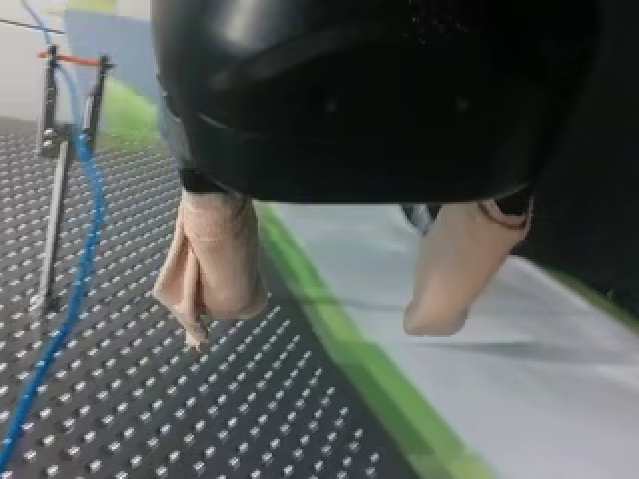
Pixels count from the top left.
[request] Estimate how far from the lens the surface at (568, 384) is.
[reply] 543 millimeters
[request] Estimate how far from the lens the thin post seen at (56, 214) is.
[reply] 382 millimeters
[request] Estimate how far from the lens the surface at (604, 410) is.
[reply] 519 millimeters
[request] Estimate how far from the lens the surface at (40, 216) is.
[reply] 522 millimeters
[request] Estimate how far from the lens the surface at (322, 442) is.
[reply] 372 millimeters
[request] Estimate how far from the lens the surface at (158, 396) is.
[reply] 364 millimeters
